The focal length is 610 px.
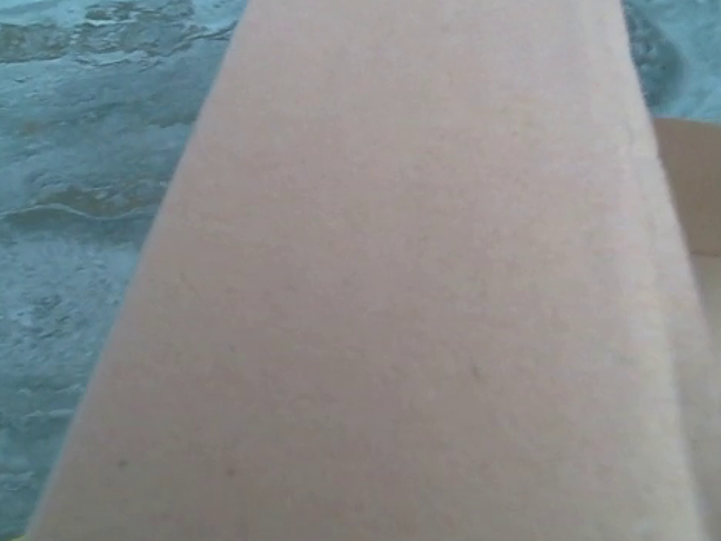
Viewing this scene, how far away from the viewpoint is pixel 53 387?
0.552 ft

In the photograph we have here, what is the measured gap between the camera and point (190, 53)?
10.61 inches

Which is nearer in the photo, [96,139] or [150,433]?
[150,433]

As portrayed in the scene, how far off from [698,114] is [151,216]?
28.8 centimetres

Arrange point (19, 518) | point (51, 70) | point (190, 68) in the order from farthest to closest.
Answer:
point (190, 68)
point (51, 70)
point (19, 518)

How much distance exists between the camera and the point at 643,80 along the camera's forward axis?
0.340 meters

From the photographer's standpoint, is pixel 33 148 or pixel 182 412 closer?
pixel 182 412

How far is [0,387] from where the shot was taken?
0.540 ft

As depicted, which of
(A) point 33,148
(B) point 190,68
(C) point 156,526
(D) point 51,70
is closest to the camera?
(C) point 156,526

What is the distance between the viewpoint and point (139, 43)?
0.266 metres

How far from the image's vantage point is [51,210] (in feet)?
0.669

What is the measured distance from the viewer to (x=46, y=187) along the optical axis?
0.209 metres

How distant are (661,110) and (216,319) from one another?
0.342m

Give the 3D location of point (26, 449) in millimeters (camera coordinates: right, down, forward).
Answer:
(-91, 48, 157)

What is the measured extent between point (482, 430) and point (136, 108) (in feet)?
0.781

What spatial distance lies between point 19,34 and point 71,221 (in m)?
0.107

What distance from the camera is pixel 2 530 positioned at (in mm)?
144

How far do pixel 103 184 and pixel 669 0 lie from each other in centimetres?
38.0

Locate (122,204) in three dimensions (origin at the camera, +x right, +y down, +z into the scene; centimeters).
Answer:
(-8.5, -2.4, 21.2)

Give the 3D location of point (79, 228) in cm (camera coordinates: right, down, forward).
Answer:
(-9.6, -1.4, 20.2)

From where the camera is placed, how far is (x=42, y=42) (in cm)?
25.3

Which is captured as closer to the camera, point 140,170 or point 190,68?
point 140,170
